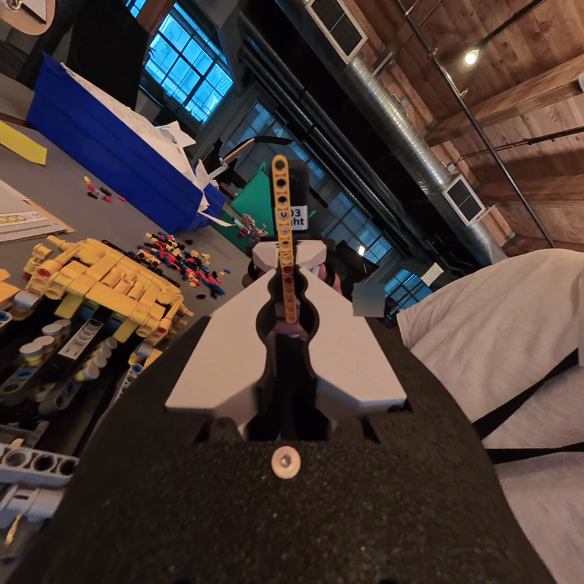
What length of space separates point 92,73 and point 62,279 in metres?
1.357

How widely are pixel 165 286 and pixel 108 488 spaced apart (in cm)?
15.8

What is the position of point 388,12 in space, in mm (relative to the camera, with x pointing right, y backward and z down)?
(1127, -2849, -3253)

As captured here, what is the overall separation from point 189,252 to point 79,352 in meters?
0.359

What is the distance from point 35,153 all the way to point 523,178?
483.9 cm

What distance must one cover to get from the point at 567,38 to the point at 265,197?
2.924 m

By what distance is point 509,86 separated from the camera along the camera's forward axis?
8.501ft

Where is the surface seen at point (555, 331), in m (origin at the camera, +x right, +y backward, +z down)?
(0.263, -0.245, 0.040)

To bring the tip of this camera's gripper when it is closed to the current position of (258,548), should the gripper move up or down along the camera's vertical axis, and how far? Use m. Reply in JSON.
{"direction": "down", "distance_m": 0.056}

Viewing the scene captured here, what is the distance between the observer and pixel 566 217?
3208 millimetres

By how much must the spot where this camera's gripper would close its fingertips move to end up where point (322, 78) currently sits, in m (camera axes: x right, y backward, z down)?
(0.526, -4.061, -3.650)

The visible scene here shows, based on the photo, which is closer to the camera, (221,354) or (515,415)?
(221,354)

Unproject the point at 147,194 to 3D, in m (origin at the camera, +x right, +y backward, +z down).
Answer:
(-0.252, -0.426, -0.170)

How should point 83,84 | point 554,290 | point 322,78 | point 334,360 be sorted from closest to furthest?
1. point 334,360
2. point 554,290
3. point 83,84
4. point 322,78

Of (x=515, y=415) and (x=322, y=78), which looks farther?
(x=322, y=78)

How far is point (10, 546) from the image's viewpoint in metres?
0.082

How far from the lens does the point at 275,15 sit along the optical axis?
3.826 m

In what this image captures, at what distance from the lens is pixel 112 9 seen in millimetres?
957

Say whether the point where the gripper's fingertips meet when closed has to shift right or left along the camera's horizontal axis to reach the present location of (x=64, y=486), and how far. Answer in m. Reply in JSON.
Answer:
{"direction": "left", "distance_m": 0.086}

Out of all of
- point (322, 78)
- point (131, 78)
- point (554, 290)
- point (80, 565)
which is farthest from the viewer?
point (322, 78)

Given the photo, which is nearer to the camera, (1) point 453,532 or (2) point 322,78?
(1) point 453,532

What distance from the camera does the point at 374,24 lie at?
311.1 cm

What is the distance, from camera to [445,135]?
325.0cm

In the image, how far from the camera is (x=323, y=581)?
37 millimetres

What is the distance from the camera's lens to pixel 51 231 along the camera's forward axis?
0.240 meters

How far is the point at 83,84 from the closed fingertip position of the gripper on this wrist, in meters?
0.524

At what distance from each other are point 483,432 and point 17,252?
435mm
